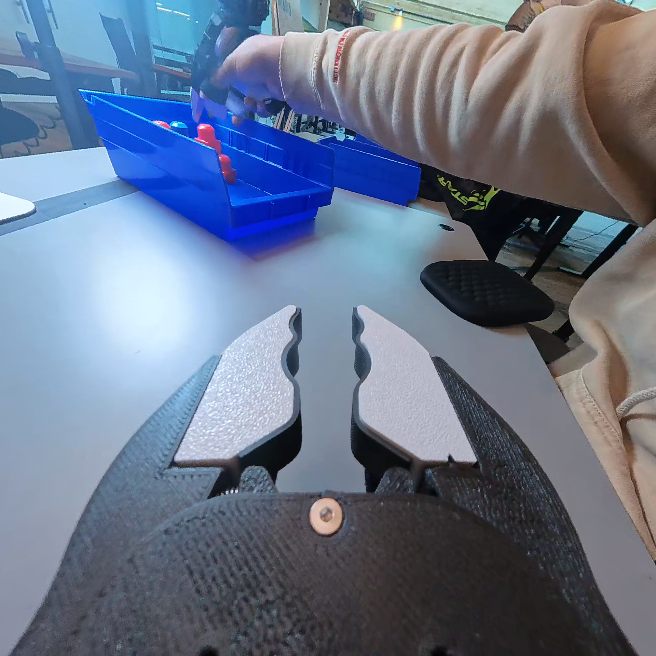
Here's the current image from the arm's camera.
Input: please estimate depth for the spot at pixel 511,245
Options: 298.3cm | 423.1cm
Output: 298.3cm
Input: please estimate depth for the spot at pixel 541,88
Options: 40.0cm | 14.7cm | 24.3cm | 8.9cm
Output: 24.3cm
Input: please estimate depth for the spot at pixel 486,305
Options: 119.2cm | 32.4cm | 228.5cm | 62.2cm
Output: 32.4cm
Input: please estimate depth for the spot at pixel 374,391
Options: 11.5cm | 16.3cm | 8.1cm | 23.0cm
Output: 8.1cm
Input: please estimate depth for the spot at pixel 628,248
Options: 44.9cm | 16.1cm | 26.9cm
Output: 26.9cm
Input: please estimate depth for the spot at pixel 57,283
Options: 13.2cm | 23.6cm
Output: 23.6cm
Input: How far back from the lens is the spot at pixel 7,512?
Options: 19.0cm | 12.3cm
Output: 12.3cm
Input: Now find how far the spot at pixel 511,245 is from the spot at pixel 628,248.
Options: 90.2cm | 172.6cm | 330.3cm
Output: 330.3cm
